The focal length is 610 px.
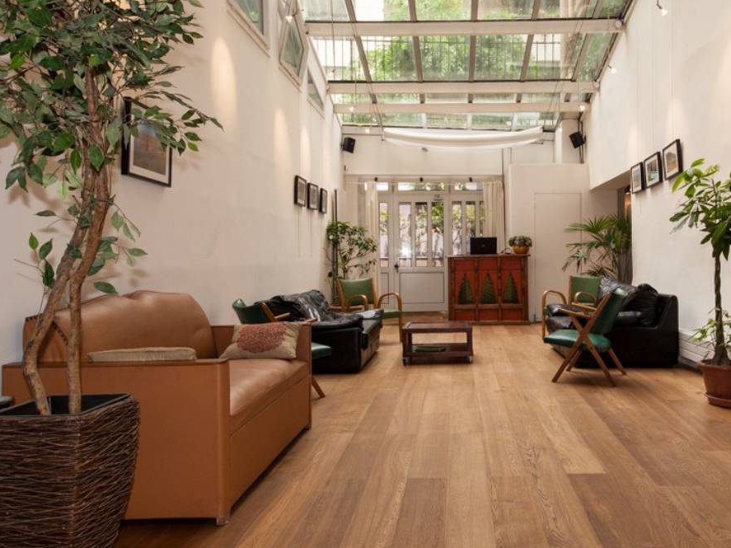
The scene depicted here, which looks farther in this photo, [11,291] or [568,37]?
[568,37]

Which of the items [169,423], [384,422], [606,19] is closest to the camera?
[169,423]

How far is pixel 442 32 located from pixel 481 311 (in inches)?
180

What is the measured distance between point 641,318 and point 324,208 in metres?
5.36

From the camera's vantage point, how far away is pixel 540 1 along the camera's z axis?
24.5 ft

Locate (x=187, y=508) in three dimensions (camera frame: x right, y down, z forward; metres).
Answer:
(-0.73, 0.98, 2.77)

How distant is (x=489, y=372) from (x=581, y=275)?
11.5 ft

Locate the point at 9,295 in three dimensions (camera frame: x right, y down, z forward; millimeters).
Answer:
(-1541, 84, 2953)

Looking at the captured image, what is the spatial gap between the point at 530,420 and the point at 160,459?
8.12 ft

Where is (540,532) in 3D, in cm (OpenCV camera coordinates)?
(72, 105, 248)

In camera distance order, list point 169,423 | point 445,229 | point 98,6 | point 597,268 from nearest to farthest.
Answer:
1. point 98,6
2. point 169,423
3. point 597,268
4. point 445,229

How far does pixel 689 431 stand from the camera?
3740 mm

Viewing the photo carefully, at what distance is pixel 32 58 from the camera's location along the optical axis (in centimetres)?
204

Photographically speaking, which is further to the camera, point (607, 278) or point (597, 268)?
point (597, 268)

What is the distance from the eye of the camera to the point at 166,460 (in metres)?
2.77

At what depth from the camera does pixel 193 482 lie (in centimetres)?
276

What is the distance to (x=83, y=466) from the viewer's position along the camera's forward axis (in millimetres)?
2111

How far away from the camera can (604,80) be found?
9.10 metres

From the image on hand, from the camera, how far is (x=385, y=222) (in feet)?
40.8

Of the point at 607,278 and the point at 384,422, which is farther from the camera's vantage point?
the point at 607,278

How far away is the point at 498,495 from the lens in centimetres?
290

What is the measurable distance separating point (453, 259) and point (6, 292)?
25.4 feet

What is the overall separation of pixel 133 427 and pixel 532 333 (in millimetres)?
7390
